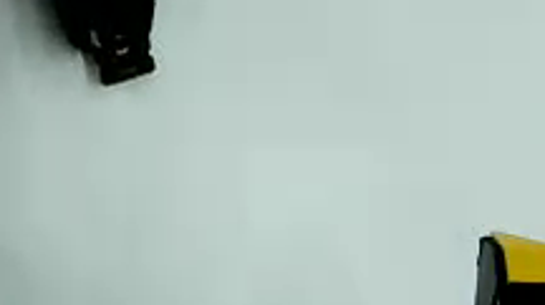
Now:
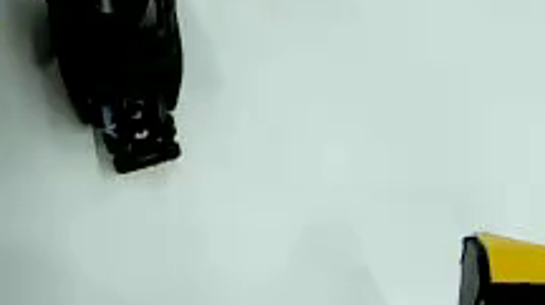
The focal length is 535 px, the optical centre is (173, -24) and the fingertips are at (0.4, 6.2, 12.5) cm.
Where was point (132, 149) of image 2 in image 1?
[114, 62]
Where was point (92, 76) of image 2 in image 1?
[83, 2]
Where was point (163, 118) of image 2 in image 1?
[140, 37]
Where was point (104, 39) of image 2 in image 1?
out of view
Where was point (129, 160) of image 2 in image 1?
[112, 71]
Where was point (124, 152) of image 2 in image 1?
[108, 63]
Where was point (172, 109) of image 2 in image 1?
[149, 31]
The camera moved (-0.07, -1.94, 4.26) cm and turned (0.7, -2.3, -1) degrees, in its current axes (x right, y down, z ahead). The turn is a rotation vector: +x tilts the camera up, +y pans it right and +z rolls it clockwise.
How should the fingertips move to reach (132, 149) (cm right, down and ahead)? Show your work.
Same point in image 1: (114, 62)
Lens distortion: too large to triangulate
Estimated depth ≈ 17.7 cm
Right of the camera ≈ -1.4 cm
Down from the camera ≈ 6.0 cm
From the fingertips = (right, down, depth) − fingertips = (-1.4, 6.0, 17.7) − (0.4, 6.2, 12.5) = (-1.8, -0.2, 5.2) cm
Would the fingertips close on that exact spot? no
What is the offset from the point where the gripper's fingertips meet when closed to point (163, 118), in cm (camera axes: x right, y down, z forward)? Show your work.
Same point in image 1: (140, 37)
Lens distortion: small
Without the rotation = (140, 37) rotated by (-0.7, 2.3, 1) degrees = (160, 43)
Parallax in y = 43 − 118 = -75 px
Pixels from centre = 43 − (-24) = 67 px
Depth = (focal length × move down − pixels from centre × move ahead) / parallax = (535 × (-1.94) − 67 × 4.26) / (-75) = (-1037.9 − 285.42) / (-75) = -1323.32 / (-75) = 17.6 cm
Right of the camera = (x − centre x) × depth / focal length = (163 − 173) × 17.6 / 535 = -0.3 cm
Down from the camera = (y − centre y) × depth / focal length = (118 − (-24)) × 17.6 / 535 = 4.7 cm
From the fingertips = (right, down, depth) − fingertips = (-0.3, 4.7, 17.6) − (0.4, 6.2, 12.5) = (-0.7, -1.5, 5.1) cm
Would the fingertips close on that exact spot? no
